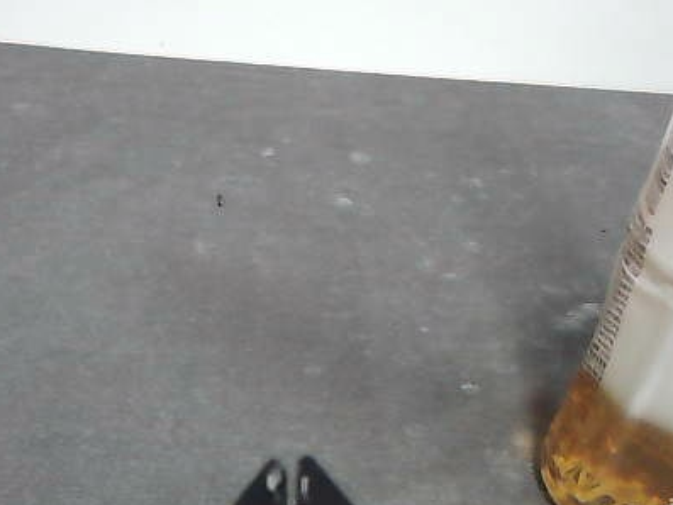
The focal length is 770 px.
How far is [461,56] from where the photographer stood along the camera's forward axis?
700mm

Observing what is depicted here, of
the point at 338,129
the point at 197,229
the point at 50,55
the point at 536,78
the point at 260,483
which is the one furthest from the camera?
the point at 536,78

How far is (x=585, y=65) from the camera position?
27.94 inches

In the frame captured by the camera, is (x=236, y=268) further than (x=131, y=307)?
Yes

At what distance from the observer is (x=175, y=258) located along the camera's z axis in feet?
1.304

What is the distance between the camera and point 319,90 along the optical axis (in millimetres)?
652

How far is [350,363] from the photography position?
13.33 inches

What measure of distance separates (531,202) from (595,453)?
0.883 feet

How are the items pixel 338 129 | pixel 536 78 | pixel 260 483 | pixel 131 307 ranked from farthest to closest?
1. pixel 536 78
2. pixel 338 129
3. pixel 131 307
4. pixel 260 483

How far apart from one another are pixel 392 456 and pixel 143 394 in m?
0.103

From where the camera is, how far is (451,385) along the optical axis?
33.3 centimetres

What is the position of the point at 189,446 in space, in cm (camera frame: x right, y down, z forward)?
(-5.5, 7.3, 28.3)

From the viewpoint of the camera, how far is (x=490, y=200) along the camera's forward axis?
0.499 m

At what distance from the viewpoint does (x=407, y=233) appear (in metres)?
0.449

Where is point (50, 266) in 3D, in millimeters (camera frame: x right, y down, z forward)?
(-143, 7, 378)

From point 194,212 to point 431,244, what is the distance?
0.451 feet

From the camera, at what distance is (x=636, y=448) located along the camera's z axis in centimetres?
24.3

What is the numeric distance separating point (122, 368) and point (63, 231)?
0.124m

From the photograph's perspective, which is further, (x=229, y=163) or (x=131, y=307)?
(x=229, y=163)

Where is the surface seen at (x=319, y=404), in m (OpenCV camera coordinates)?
(-0.007, 0.062, 0.312)

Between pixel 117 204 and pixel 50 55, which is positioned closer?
pixel 117 204

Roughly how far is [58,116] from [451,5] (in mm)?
341

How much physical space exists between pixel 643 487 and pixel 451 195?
277 millimetres
